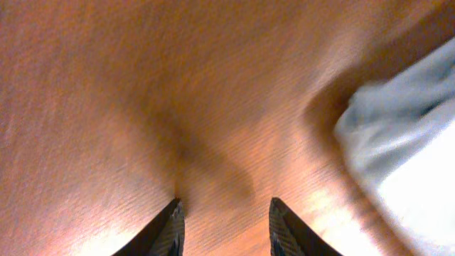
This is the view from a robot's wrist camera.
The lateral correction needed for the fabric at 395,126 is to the right.
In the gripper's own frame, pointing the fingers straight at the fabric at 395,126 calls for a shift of 0.073 m right and 0.029 m up.
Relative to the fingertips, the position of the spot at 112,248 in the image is lower.
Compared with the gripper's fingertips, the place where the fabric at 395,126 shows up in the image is higher.
